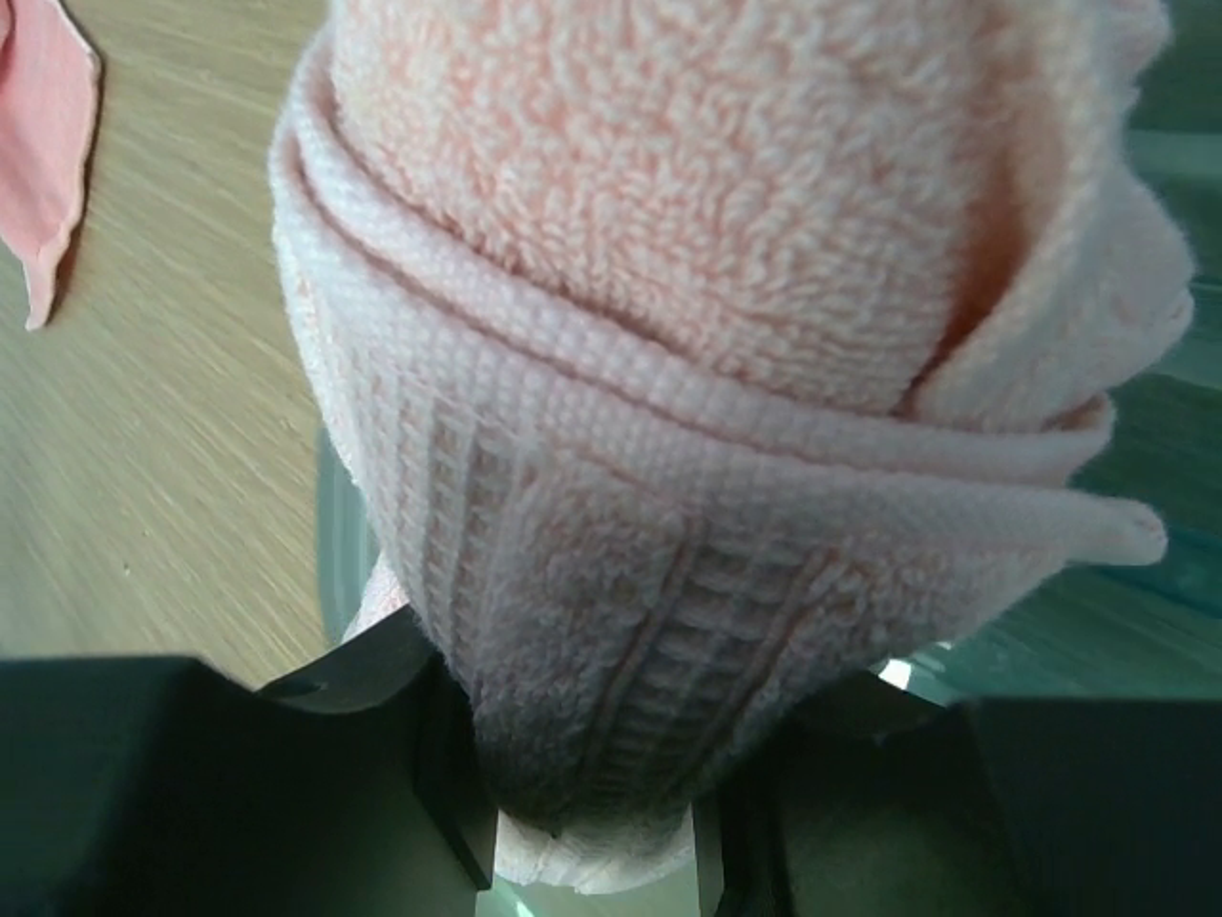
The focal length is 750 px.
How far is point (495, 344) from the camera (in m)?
0.067
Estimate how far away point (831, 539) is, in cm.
6.9
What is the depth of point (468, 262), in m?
0.068
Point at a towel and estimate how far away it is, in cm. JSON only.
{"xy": [718, 319], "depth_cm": 6.5}
